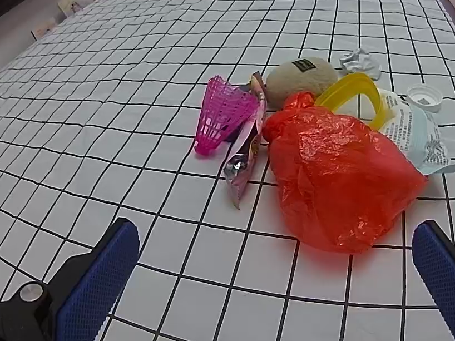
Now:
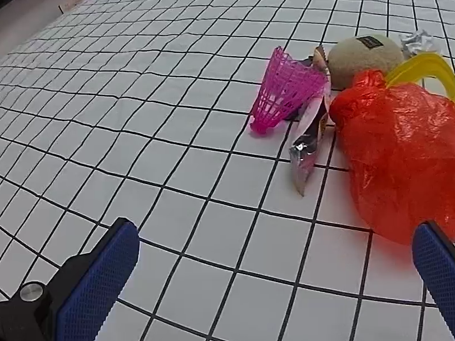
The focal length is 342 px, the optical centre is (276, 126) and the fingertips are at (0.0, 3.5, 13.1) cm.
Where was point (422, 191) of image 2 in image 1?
[331, 203]
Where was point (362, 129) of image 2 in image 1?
[279, 149]
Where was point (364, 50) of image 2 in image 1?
[298, 74]
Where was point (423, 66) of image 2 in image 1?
[353, 85]
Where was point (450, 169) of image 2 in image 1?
[357, 183]
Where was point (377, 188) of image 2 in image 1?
[293, 201]
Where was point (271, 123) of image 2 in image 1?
[213, 145]
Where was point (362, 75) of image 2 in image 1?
[293, 98]
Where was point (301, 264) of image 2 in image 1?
[235, 269]
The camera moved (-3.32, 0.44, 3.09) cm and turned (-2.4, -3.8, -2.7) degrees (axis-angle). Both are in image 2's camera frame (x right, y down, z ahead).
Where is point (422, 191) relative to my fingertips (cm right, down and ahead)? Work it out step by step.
Same point in image 1: (331, 203)
Lens distortion: too large to triangulate
Estimated depth: about 16.4 cm
Right of the camera: about 7.6 cm
Down from the camera: about 3.4 cm
From the fingertips = (right, down, depth) - fingertips = (7.6, 3.4, 16.4) - (0.0, 3.5, 13.1) = (7.6, -0.1, 3.3) cm
Would the fingertips close on that exact spot? no
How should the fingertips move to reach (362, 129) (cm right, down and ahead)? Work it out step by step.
Same point in image 1: (279, 149)
Lens distortion: small
Without the rotation = (279, 149) rotated by (2.4, 3.8, 2.7) degrees = (301, 135)
Disparity in x = 301 - 362 = -61 px
Pixels from centre = 301 - 276 = 25 px
Depth = (focal length * move right - pixels from centre * move ahead) / disparity = (342 * (-3.32) - 25 * 3.09) / (-61) = (-1135.44 - 77.25) / (-61) = -1212.69 / (-61) = 19.9 cm
Right of the camera = (x - centre x) * depth / focal length = (362 - 276) * 19.9 / 342 = 5.0 cm
Down from the camera = (y - centre y) * depth / focal length = (129 - 126) * 19.9 / 342 = 0.2 cm
From the fingertips = (right, down, depth) - fingertips = (5.0, 0.2, 19.9) - (0.0, 3.5, 13.1) = (5.0, -3.3, 6.8) cm
Would the fingertips close on that exact spot? no
